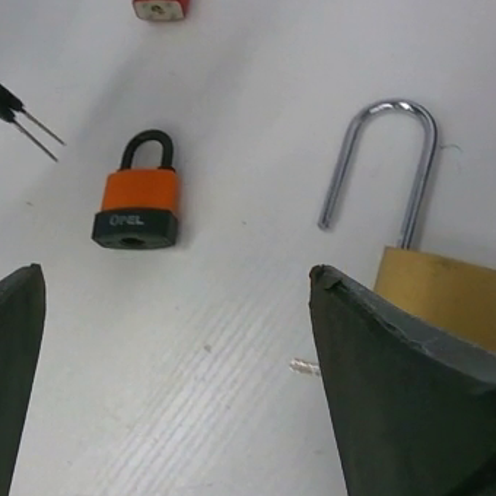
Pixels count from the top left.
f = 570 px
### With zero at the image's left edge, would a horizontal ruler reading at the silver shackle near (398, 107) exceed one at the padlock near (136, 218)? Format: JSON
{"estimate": "yes"}

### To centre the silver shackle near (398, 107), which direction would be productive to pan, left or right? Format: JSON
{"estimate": "right"}

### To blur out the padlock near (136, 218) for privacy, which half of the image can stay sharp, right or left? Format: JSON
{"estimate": "right"}

